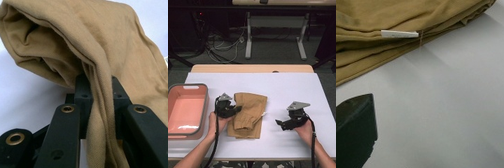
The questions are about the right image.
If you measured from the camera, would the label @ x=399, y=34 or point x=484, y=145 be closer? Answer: point x=484, y=145
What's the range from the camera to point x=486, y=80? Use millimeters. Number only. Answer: 152
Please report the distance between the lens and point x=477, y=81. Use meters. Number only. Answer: 0.153
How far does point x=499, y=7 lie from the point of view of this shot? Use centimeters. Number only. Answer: 19.9
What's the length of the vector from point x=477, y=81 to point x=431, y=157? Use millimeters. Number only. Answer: 66
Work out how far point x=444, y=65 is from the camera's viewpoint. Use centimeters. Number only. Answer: 16.6
